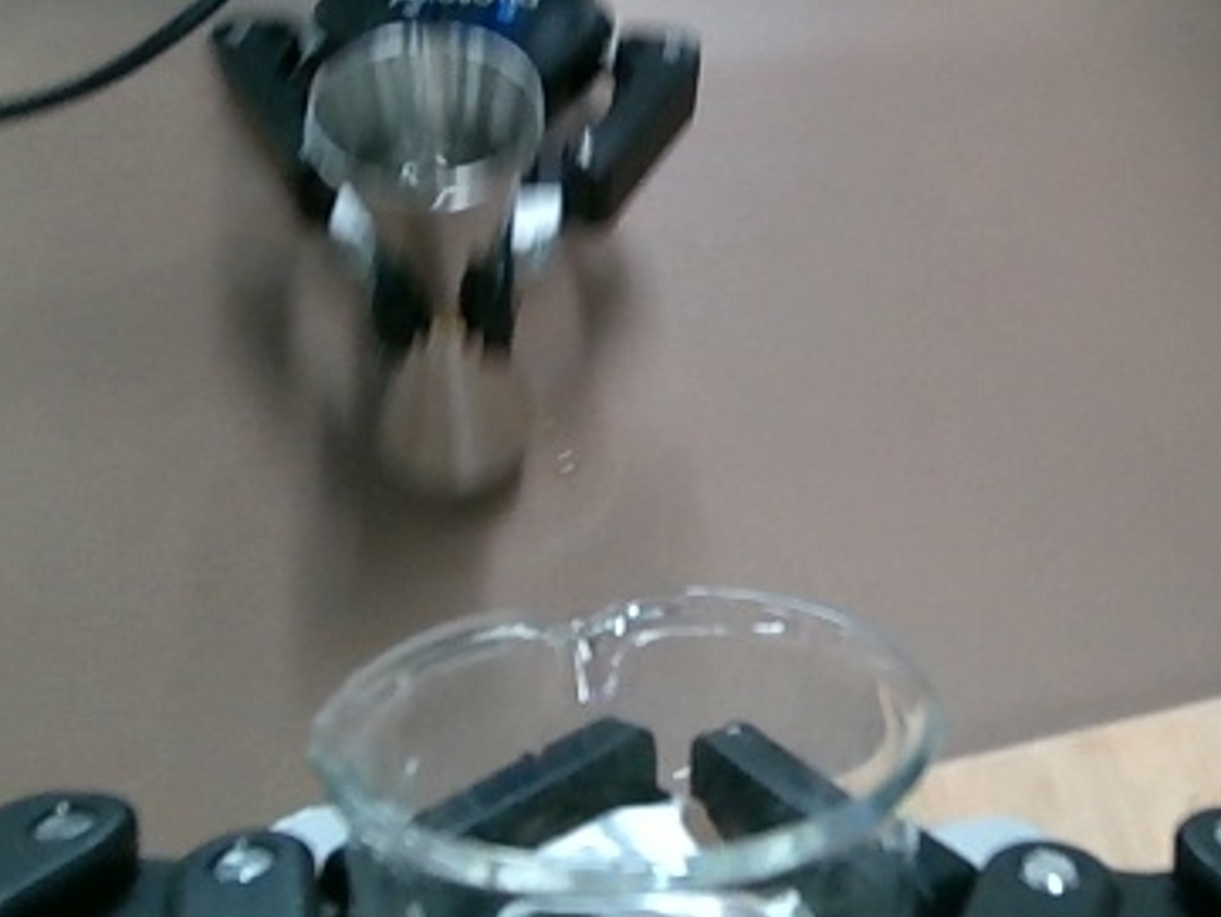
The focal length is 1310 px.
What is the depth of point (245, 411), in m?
0.381
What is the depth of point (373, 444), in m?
0.377
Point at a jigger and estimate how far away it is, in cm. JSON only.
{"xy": [424, 113], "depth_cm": 28.2}
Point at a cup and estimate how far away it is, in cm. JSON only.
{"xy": [644, 783], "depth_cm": 12.7}
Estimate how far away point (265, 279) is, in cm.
41.4
